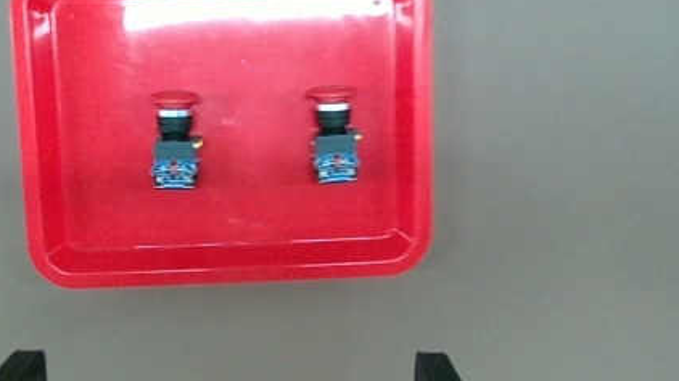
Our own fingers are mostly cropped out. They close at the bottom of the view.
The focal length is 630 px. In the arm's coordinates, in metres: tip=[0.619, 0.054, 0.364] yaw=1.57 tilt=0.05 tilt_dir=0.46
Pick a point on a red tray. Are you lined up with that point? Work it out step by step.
Red tray: pixel (240, 31)
Going straight down, the gripper lands at: (250, 146)
Error right in the picture ≈ -0.006 m
Error up in the picture ≈ 0.098 m
Picture right, in the arm's axes = (cos(yaw), sin(yaw)) = (cos(1.57), sin(1.57)) = (0.001, 1.000)
Picture up, in the arm's axes = (-sin(yaw), cos(yaw)) = (-1.000, 0.001)
Move = error right * picture right + error up * picture up = -0.006 * (0.001, 1.000) + 0.098 * (-1.000, 0.001) = (-0.098, -0.006) m
Goal = tip + move = (0.619, 0.054) + (-0.098, -0.006) = (0.521, 0.048) m
Length of the move = sqrt((-0.098)^2 + (-0.006)^2) = 0.098 m
Lined up (within 0.02 m)? 0.098 >= 0.02, so no
